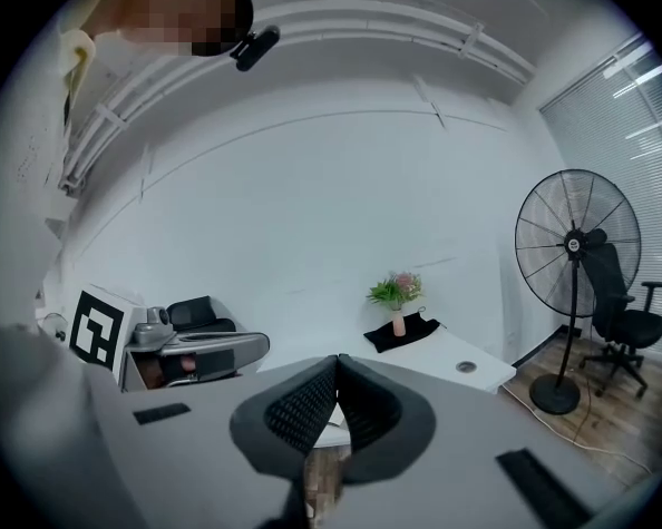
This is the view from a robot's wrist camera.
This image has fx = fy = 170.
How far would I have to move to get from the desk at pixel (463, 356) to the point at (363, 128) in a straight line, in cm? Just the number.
126.9

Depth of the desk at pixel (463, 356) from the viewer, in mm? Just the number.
426

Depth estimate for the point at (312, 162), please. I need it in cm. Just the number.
88.5

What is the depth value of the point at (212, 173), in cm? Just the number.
90.1

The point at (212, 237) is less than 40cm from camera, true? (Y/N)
N

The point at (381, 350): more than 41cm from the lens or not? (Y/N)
Y

